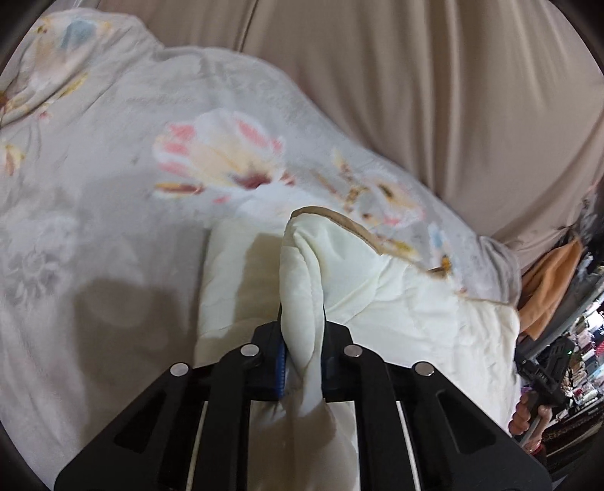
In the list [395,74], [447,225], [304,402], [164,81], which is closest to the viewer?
[304,402]

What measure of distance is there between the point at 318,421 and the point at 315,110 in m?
0.505

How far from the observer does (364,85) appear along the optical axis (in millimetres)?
376

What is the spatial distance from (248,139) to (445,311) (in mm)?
341

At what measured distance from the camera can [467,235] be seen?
2.030 ft

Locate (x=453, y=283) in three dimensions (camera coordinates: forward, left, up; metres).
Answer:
(0.424, -0.334, -0.082)

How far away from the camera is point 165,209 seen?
0.640ft

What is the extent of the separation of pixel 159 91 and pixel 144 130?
0.093 m

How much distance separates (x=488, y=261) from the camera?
0.601 meters

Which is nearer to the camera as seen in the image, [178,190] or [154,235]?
[154,235]

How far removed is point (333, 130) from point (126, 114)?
40.1 cm

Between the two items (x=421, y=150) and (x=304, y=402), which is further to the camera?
(x=421, y=150)

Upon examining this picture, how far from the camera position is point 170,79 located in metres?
0.261

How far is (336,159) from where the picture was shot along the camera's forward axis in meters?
0.425

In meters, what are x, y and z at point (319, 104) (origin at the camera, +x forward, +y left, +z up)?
(0.435, -0.041, 0.303)

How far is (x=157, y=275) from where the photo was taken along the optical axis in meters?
0.160

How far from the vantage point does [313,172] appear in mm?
348

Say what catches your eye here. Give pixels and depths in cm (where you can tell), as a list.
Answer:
- orange cloth [547,295]
- pleated beige curtain [434,87]: 33.3 cm
